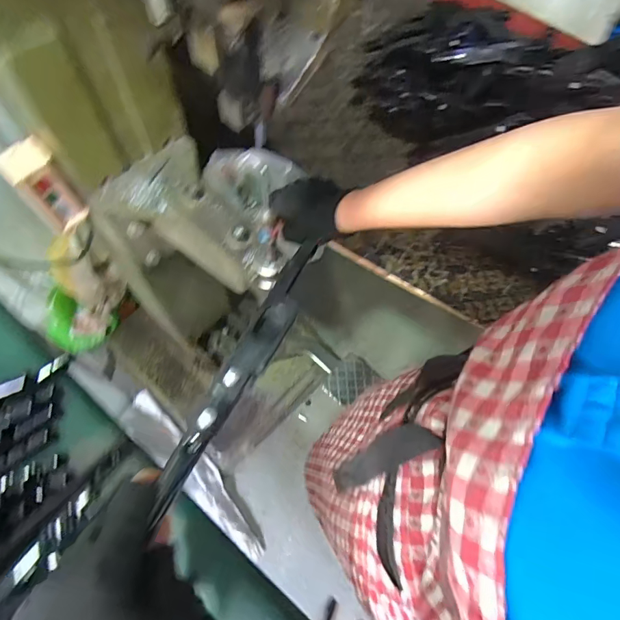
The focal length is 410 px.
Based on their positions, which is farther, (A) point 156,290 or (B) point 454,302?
(A) point 156,290

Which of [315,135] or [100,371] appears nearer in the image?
[315,135]

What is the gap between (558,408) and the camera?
0.158 metres

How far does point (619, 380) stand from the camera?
0.490 feet

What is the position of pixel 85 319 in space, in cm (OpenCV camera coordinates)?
(-65.9, 2.9, 120.8)

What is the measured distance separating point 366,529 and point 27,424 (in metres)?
0.366

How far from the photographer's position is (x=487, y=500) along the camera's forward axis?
6.25 inches

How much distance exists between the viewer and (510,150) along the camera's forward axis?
1.087ft

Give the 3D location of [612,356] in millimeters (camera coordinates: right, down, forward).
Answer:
(114, 18, 155)

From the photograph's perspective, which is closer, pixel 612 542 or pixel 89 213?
pixel 612 542

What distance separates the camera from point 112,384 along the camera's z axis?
1143mm

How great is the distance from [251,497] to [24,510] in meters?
0.809

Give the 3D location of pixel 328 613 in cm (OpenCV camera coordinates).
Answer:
(4.5, 75.8, 103.0)

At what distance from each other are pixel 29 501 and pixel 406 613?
1.172ft

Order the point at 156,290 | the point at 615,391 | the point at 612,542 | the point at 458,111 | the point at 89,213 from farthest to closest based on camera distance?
the point at 156,290
the point at 458,111
the point at 89,213
the point at 615,391
the point at 612,542

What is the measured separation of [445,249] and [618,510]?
0.512 metres

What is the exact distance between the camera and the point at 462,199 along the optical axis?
14.97 inches

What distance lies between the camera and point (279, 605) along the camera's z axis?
1.303 feet

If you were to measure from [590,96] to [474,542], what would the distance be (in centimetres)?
72.6

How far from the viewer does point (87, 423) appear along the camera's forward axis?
448 millimetres

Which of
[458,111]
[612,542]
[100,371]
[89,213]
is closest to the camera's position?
[612,542]

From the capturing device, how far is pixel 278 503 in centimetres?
113.7

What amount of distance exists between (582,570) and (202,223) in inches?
17.58
